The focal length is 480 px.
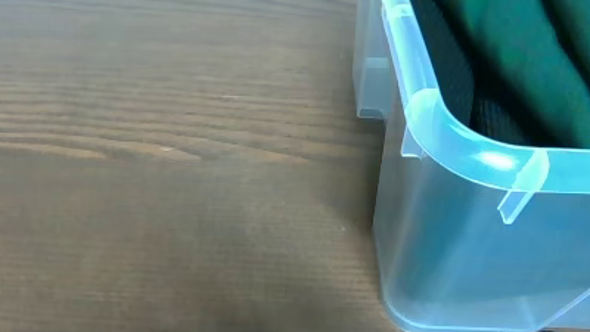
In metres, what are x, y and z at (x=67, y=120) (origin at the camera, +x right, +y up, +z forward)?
(-0.160, 0.032, 0.334)

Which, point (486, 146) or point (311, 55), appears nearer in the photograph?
point (486, 146)

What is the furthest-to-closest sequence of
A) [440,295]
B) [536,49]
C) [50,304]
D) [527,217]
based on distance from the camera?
[50,304] → [440,295] → [536,49] → [527,217]

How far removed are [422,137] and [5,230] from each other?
0.24 metres

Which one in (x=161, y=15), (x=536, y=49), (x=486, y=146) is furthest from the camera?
(x=161, y=15)

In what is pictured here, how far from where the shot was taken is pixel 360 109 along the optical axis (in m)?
0.35

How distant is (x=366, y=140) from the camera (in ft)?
1.12

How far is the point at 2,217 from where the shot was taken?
27.1 cm

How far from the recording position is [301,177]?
311mm

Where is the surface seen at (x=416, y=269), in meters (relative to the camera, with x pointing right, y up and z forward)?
(0.051, -0.043, 0.198)

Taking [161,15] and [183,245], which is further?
[161,15]

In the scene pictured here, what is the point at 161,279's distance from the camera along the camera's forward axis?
25.0 cm

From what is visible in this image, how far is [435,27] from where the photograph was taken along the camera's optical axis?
0.22m

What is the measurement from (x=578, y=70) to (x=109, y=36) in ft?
1.20

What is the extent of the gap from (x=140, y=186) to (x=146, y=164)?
2.0 centimetres

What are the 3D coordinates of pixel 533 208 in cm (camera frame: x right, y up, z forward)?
(7.7, -1.4, 15.4)

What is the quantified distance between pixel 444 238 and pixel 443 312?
62 mm

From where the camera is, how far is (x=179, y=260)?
259 millimetres

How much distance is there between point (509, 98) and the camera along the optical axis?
197mm

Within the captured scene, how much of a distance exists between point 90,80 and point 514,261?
12.71 inches

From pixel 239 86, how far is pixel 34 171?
15.8 centimetres

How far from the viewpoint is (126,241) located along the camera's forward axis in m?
0.27

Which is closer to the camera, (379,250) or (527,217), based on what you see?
(527,217)
